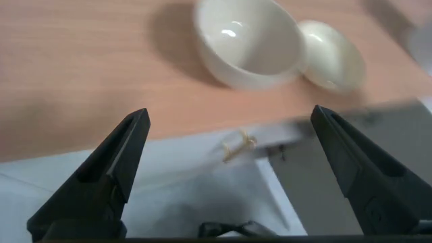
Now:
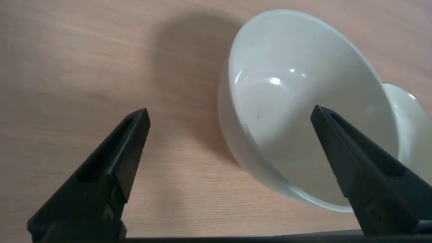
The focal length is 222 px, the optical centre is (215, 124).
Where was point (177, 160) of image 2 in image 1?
[183, 87]
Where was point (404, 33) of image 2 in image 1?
out of view
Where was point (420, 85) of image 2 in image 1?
[339, 18]
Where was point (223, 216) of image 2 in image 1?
[217, 112]
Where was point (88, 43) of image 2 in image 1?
[115, 36]
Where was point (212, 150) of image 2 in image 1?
[202, 80]
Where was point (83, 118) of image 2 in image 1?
[126, 75]
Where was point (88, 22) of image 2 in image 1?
[111, 24]
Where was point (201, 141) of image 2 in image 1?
[194, 76]
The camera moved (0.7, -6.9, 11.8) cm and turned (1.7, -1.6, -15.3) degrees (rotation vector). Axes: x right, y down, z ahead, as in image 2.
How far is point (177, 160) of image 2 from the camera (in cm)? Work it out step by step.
Same point in image 1: (183, 87)
Lens distortion: small
Without the rotation = (183, 87) rotated by (-1.7, 1.6, 15.3) degrees = (199, 88)
Disparity in y = 88 − 160 = -72 px
Pixels from centre = 88 − 124 = -36 px
Depth = (focal length × move down − pixels from centre × move ahead) ÷ disparity = (222 × (-6.9) − (-36) × 11.8) ÷ (-72) = (-1531.8 − (-424.8)) ÷ (-72) = -1107 ÷ (-72) = 15.4 cm
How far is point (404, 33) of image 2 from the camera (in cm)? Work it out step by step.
Same point in image 1: out of view, so can't triangulate
Estimated depth ≈ 34.5 cm
